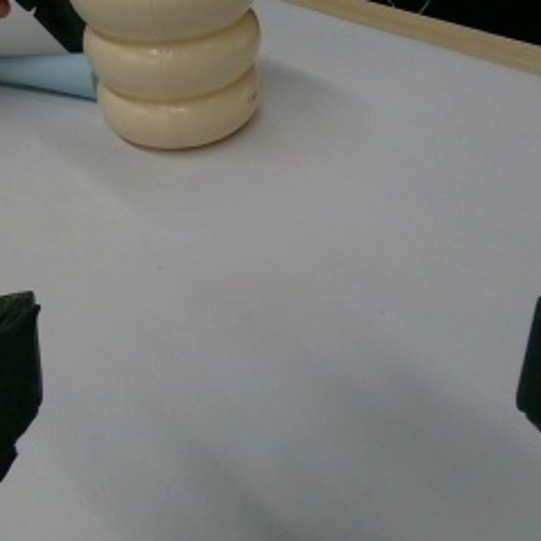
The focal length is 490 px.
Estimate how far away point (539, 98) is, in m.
0.315
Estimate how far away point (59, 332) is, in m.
0.215
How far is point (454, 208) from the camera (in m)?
0.252
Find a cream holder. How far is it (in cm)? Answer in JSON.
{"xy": [172, 50], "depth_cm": 24.9}
